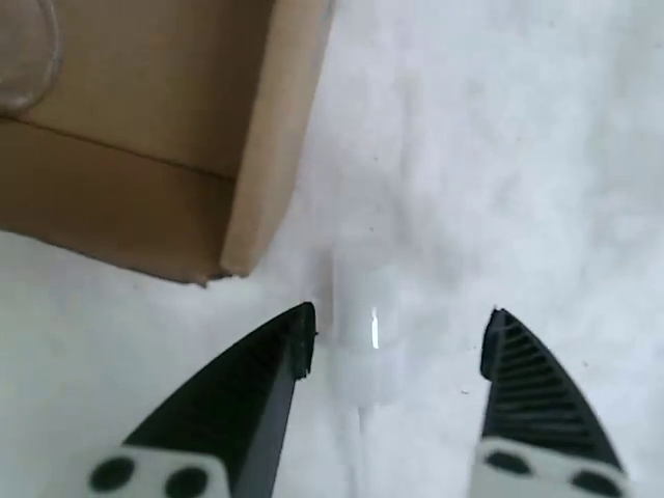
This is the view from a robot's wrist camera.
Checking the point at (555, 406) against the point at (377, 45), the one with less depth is the point at (555, 406).
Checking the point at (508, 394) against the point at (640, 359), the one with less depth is the point at (508, 394).
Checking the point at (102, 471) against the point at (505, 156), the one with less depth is the point at (102, 471).
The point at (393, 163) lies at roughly 12.7 centimetres from the camera.
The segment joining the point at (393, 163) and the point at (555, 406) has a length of 7.0 centimetres.
